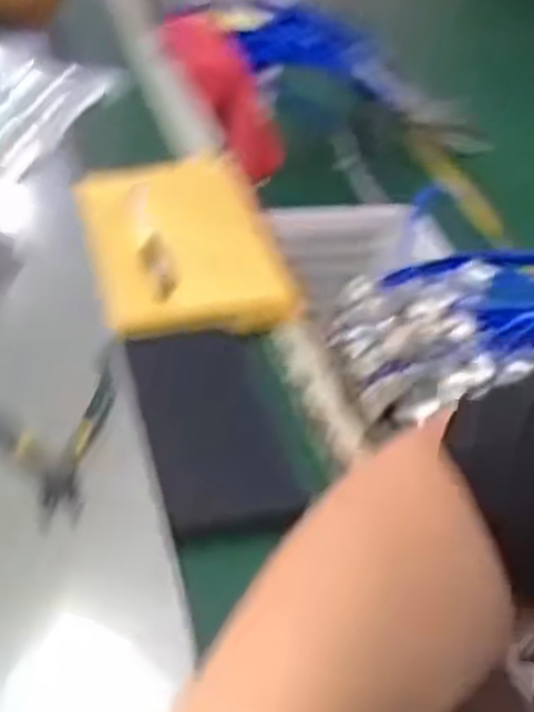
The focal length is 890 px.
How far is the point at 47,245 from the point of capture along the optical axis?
2.786 ft

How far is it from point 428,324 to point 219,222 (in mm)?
440

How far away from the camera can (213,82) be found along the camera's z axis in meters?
2.157

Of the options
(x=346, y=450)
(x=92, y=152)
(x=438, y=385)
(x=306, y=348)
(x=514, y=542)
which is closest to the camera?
(x=514, y=542)

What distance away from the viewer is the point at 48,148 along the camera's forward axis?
2.330 feet

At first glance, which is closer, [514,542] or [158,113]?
[514,542]

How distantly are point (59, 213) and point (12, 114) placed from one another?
0.120m

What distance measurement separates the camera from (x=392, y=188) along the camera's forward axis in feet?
8.789

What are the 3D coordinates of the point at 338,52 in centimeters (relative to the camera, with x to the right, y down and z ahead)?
(19.2, -86.2, 260.9)

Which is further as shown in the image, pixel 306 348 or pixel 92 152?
pixel 92 152

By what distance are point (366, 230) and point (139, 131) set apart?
0.953 metres

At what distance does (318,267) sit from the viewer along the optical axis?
70.65 inches

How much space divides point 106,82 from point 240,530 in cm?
54.2

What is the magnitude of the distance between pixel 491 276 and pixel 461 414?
0.894 metres

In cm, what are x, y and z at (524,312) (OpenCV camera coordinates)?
(32.7, -5.5, 121.8)

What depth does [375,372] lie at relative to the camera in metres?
1.098

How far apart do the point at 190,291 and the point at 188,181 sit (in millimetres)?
188

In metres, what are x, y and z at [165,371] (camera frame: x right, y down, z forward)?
(-0.074, 0.011, 0.633)

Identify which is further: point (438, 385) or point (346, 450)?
point (438, 385)

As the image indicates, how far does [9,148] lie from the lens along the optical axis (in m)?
0.705

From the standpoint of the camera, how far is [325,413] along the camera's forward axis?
1.725 feet

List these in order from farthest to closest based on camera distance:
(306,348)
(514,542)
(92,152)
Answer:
(92,152) → (306,348) → (514,542)

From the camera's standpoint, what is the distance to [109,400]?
0.498 metres
